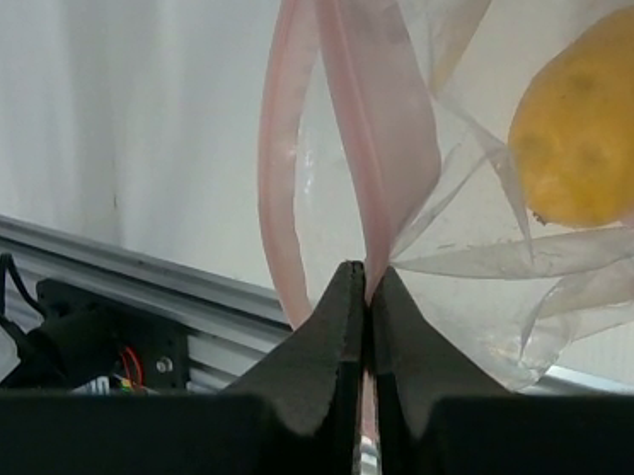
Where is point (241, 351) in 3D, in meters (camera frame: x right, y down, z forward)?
(-0.058, 0.089, 0.539)

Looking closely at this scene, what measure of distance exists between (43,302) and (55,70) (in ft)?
0.738

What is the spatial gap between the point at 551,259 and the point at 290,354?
0.933 ft

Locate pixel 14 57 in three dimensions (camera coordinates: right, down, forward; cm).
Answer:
(-27.3, -16.4, 61.6)

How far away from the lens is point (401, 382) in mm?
82

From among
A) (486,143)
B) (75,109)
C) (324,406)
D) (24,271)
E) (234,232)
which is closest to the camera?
(324,406)

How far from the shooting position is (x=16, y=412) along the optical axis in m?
0.035

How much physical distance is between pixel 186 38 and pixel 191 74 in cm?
2.6

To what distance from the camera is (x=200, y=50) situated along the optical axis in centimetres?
47.7

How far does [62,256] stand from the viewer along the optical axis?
2.164 ft

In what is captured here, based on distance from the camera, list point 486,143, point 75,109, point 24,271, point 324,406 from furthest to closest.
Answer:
point 24,271 > point 75,109 > point 486,143 > point 324,406

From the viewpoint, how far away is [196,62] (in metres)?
0.483

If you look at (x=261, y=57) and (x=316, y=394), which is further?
(x=261, y=57)

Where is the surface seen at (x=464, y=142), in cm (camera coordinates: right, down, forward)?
(8.2, -5.3, 36.5)

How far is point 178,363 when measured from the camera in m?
0.575

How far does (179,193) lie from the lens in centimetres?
53.0

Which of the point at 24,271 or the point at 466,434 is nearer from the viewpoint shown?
the point at 466,434

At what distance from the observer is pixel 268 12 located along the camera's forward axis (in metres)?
0.433

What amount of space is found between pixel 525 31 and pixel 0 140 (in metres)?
0.532

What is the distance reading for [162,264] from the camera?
0.570 meters

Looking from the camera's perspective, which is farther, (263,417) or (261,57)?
(261,57)

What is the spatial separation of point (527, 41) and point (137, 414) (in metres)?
0.336

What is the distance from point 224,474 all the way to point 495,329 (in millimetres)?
369
